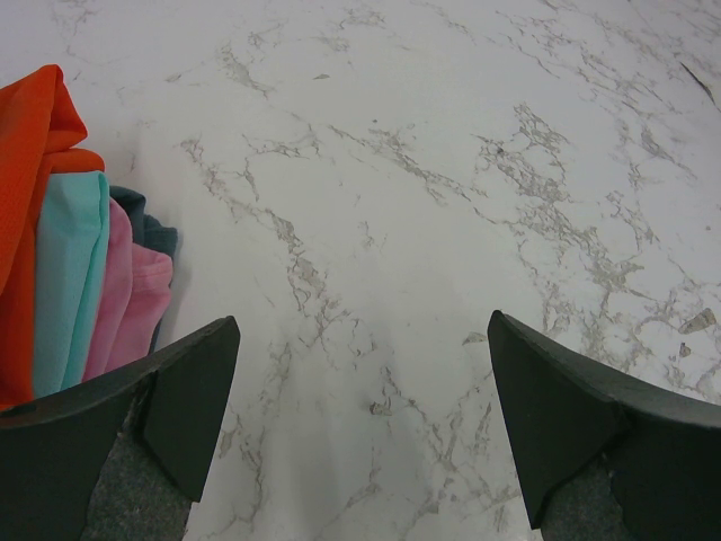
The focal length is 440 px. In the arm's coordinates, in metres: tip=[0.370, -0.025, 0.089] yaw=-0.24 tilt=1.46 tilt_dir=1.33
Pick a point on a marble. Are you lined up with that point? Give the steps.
Marble: pixel (379, 174)
Going straight down, the gripper lands at: (362, 397)
Gap right in the image ≈ 0.009 m
Gap up in the image ≈ 0.143 m
Image right, in the arm's axes = (cos(yaw), sin(yaw)) = (cos(-0.24), sin(-0.24)) = (0.971, -0.238)
Image up, in the arm's axes = (-sin(yaw), cos(yaw)) = (0.238, 0.971)
Move = gap right * image right + gap up * image up = 0.009 * (0.971, -0.238) + 0.143 * (0.238, 0.971) = (0.043, 0.137) m
Goal = tip + move = (0.370, -0.025) + (0.043, 0.137) = (0.413, 0.112) m
Distance to move = sqrt(0.043^2 + 0.137^2) = 0.144 m
Lined up (within 0.02 m)? 0.144 >= 0.02, so no
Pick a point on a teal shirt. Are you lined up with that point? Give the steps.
Teal shirt: pixel (73, 225)
Going straight down, the gripper lands at: (362, 397)
Gap right in the image ≈ -0.117 m
Gap up in the image ≈ 0.046 m
Image right, in the arm's axes = (cos(yaw), sin(yaw)) = (cos(-0.24), sin(-0.24)) = (0.971, -0.238)
Image up, in the arm's axes = (-sin(yaw), cos(yaw)) = (0.238, 0.971)
Move = gap right * image right + gap up * image up = -0.117 * (0.971, -0.238) + 0.046 * (0.238, 0.971) = (-0.103, 0.073) m
Goal = tip + move = (0.370, -0.025) + (-0.103, 0.073) = (0.267, 0.048) m
Distance to move = sqrt((-0.103)^2 + 0.073^2) = 0.126 m
Lined up (within 0.02 m)? 0.126 >= 0.02, so no
